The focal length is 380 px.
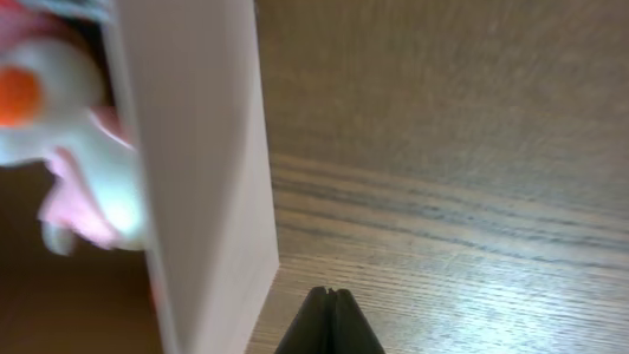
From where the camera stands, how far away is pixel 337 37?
165 millimetres

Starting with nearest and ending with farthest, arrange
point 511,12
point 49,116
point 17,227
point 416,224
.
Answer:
point 49,116
point 511,12
point 416,224
point 17,227

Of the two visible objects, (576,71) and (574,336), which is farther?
(574,336)

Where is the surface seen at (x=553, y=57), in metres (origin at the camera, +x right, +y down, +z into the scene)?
(0.103, -0.052, 0.158)

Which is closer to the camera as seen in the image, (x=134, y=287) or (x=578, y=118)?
(x=578, y=118)

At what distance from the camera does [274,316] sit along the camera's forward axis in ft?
0.676

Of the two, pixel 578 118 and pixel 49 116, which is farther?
pixel 578 118

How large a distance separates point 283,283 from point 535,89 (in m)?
0.151

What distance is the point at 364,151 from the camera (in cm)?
17.7

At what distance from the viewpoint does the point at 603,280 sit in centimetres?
18.1

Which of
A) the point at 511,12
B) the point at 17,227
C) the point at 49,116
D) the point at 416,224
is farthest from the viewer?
the point at 17,227

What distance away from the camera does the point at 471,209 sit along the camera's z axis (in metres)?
0.179

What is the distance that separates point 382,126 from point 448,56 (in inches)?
1.64

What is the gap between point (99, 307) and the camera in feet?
0.689

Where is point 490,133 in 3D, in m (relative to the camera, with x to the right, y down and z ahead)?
(0.079, -0.020, 0.169)

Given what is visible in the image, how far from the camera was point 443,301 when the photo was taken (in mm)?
193

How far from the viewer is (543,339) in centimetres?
19.3

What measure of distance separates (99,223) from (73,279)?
0.094m

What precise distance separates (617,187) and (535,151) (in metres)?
0.043

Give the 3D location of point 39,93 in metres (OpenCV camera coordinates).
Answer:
(-0.092, -0.028, 0.131)

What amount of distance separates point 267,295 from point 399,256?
7.0 cm

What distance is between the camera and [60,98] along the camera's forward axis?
0.135 metres

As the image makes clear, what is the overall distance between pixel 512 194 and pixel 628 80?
6.8cm
